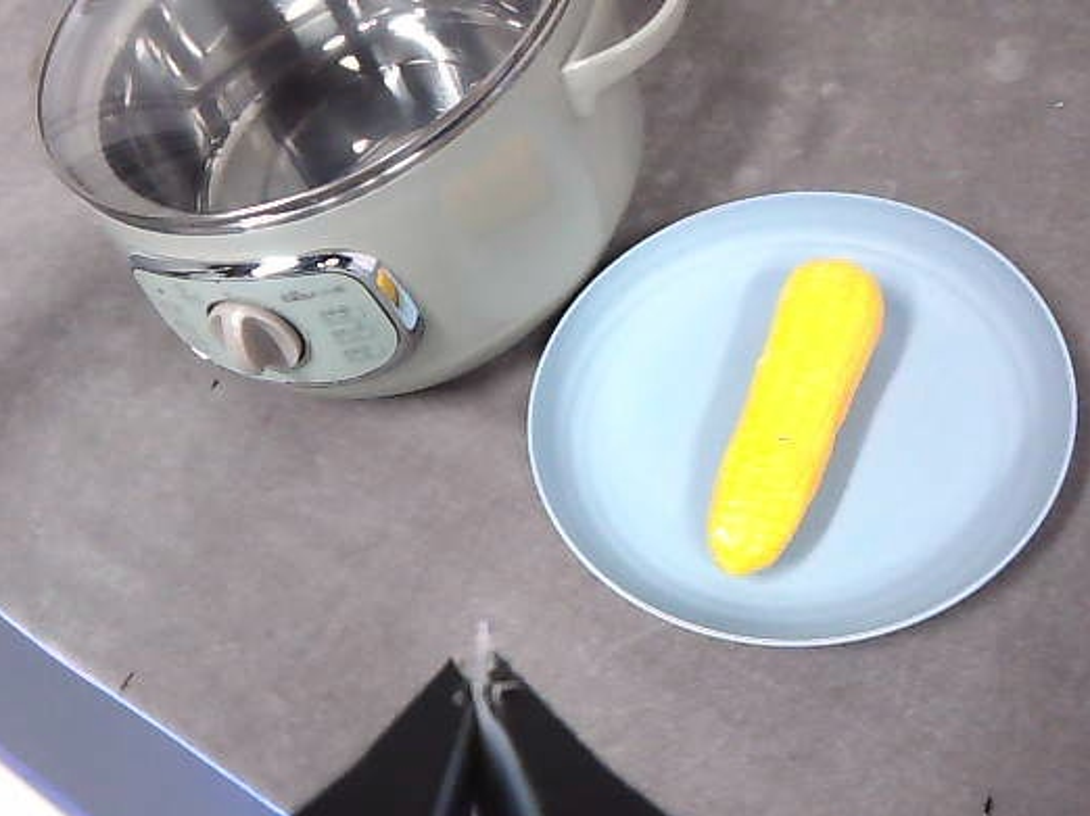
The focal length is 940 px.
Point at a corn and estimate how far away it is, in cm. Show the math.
Pixel: (796, 410)
Endpoints: (738, 575), (849, 261)
Size in pixels = √((849 − 738)² + (575 − 261)²) = 333 px
Actual size ≈ 13.0 cm
Distance from the camera = focal length × actual size ÷ size in pixels = 940 × 13.0 ÷ 333 = 36.7 cm
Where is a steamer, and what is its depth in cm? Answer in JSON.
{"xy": [360, 170], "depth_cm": 32.3}
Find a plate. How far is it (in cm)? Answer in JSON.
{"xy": [984, 376], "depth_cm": 36.4}
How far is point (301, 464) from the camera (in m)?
0.452
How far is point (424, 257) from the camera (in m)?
0.354
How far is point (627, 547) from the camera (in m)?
0.376
